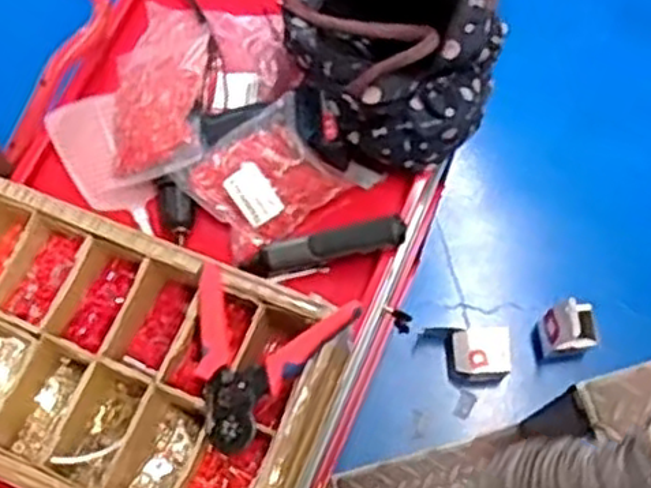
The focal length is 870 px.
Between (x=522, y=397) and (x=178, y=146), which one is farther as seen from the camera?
(x=522, y=397)

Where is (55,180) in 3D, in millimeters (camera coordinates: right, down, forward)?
(-297, -69, 973)

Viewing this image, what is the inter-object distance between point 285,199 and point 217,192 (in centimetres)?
7.5

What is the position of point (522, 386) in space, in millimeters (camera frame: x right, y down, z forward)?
(394, 286, 1734)

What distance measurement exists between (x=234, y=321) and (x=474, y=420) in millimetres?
1024

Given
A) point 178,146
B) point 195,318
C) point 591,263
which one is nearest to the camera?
point 195,318

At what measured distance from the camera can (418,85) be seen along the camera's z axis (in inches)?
34.13

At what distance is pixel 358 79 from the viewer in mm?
821

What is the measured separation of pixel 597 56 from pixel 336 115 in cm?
133.0

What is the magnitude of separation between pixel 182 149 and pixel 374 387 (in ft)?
3.03

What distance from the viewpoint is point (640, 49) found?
6.661ft

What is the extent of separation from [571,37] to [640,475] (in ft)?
6.00

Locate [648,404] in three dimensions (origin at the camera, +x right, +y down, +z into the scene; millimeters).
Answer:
(372, 184, 990)

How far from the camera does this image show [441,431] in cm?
170.0

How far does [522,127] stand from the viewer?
6.538ft

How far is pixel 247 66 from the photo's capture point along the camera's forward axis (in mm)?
1034

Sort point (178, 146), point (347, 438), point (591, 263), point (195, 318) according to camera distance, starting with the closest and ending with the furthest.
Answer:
point (195, 318) → point (178, 146) → point (347, 438) → point (591, 263)

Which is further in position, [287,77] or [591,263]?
[591,263]

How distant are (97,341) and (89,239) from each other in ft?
0.32

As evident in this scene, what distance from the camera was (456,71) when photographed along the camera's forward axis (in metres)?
0.88

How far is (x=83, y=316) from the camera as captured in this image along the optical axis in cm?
84.0

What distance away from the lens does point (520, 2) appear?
2.07 metres

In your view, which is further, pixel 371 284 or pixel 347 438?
pixel 347 438
